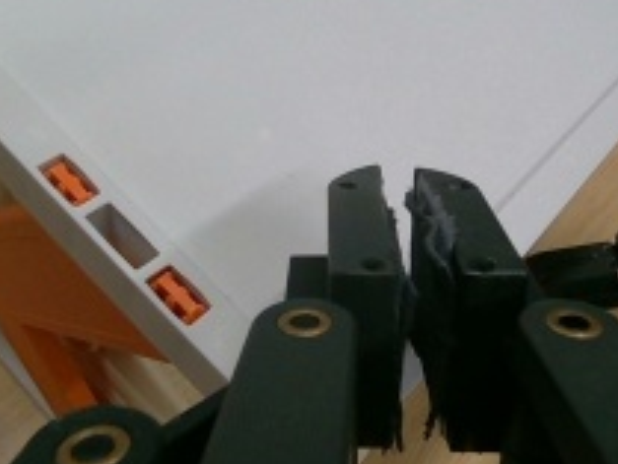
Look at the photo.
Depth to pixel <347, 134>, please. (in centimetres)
13.0 centimetres
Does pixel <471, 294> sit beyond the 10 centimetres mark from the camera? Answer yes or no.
no
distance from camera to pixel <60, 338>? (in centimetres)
18.7 centimetres
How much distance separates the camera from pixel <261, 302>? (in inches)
4.1 inches
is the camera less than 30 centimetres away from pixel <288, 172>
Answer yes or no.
yes
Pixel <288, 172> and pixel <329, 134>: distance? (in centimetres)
1.4 centimetres
